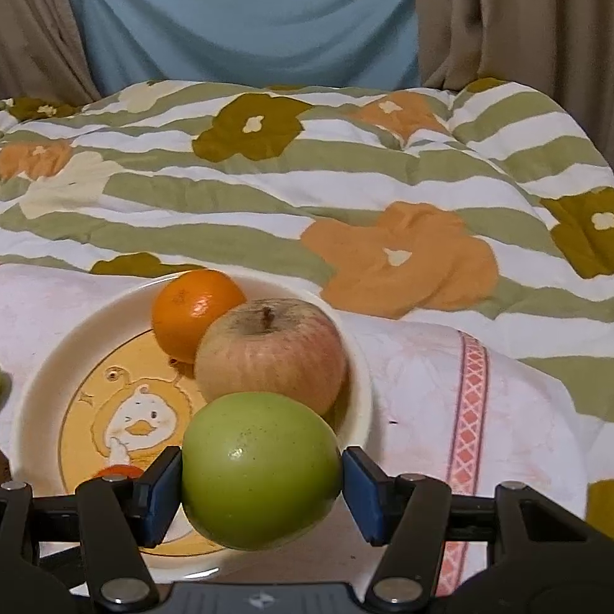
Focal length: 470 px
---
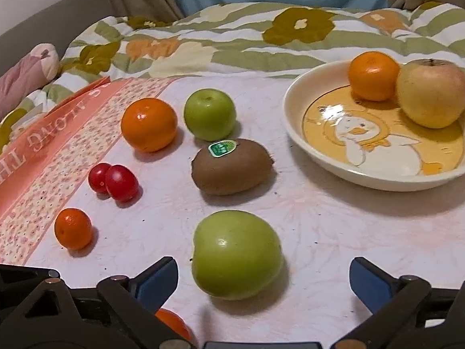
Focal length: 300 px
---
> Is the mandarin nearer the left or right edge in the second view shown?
right
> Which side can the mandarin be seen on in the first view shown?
left
